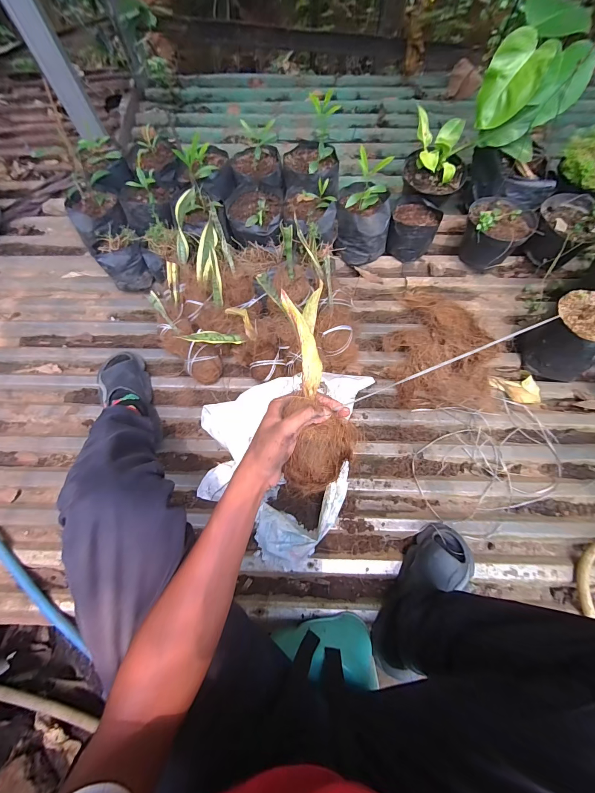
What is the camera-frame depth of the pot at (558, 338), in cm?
76.6
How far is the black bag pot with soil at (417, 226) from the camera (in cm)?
92.4
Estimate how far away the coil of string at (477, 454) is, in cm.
74.6
